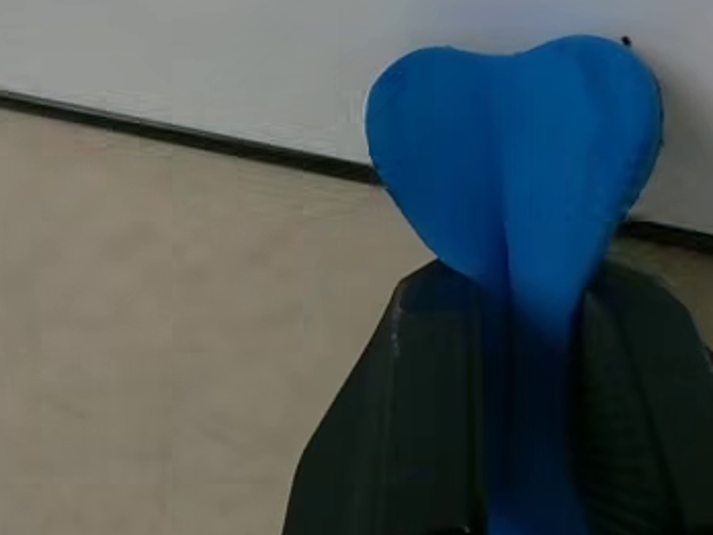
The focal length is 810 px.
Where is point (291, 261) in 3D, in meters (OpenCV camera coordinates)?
(-0.010, -0.001, 0.125)

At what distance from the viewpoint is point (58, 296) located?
0.134 metres

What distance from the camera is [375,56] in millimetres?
102

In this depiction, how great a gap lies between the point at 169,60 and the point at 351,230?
3.6 cm

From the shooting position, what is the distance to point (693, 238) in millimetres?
108

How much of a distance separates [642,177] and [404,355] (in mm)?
34

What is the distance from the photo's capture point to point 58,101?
130 millimetres

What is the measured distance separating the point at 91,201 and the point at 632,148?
0.286ft

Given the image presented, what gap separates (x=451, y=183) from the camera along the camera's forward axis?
91mm

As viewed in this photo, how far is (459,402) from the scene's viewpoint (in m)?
0.068

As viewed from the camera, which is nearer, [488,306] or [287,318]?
[488,306]

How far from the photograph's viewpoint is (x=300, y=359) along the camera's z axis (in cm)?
12.4

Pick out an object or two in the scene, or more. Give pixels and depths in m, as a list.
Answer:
- blue eraser (515, 177): 0.090 m

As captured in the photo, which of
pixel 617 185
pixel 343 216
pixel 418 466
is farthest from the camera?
pixel 343 216

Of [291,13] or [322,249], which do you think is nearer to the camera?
[291,13]

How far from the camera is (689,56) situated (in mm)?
88

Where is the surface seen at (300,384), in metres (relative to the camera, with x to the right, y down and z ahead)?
(-0.008, 0.017, 0.124)
